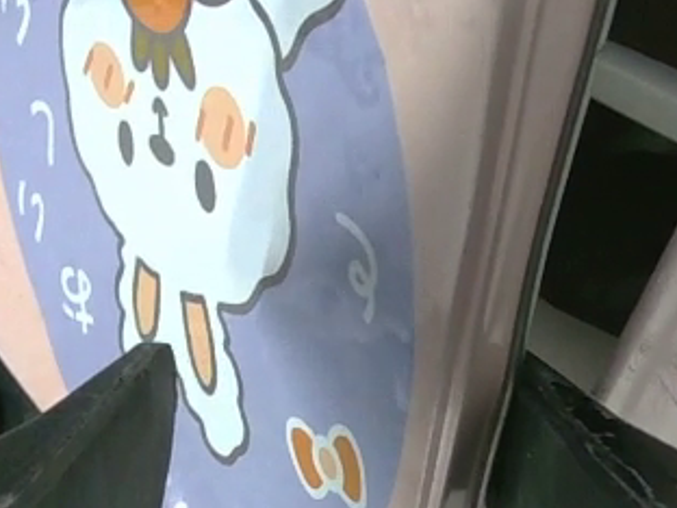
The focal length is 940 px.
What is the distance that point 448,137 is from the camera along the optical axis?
114mm

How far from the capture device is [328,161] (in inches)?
5.36

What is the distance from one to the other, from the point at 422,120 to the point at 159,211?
8.4 centimetres

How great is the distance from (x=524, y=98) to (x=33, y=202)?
163 millimetres

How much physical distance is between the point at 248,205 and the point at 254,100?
0.02 m

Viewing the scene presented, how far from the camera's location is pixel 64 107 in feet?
0.70

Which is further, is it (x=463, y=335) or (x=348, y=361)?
(x=348, y=361)

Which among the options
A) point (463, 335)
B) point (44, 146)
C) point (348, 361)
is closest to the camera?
point (463, 335)

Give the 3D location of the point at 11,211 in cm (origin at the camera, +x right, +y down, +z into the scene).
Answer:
(-8.7, -1.1, 25.0)

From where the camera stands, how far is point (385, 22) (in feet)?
0.39

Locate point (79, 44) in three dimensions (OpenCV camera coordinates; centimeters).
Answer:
(-5.5, -4.5, 19.9)

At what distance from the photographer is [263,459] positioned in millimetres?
177

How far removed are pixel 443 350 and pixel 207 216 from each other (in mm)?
63

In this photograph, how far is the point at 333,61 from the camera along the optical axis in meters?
0.13

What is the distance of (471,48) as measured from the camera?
0.11 meters

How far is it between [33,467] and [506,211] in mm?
61

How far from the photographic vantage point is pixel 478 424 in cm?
12.9

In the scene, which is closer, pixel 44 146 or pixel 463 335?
pixel 463 335

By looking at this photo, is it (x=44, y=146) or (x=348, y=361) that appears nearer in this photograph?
(x=348, y=361)

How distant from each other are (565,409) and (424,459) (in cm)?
2.8

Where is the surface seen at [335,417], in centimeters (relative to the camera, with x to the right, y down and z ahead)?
(-0.1, 2.7, 15.2)

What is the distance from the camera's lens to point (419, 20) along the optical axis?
11.4cm

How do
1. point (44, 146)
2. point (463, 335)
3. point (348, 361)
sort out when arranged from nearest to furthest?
point (463, 335) < point (348, 361) < point (44, 146)
